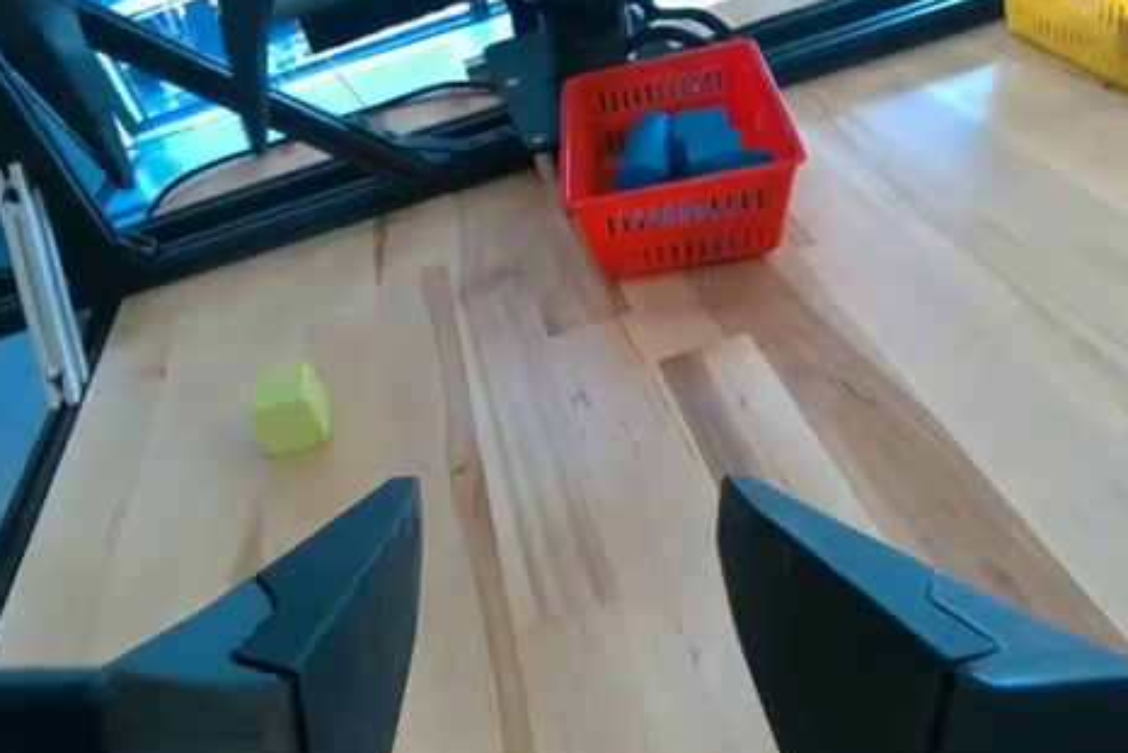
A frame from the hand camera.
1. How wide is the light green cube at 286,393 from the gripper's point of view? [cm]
3.3
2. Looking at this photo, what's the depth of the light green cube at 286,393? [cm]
36.1
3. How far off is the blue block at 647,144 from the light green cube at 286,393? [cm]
24.3
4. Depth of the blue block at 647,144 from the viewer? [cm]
44.5
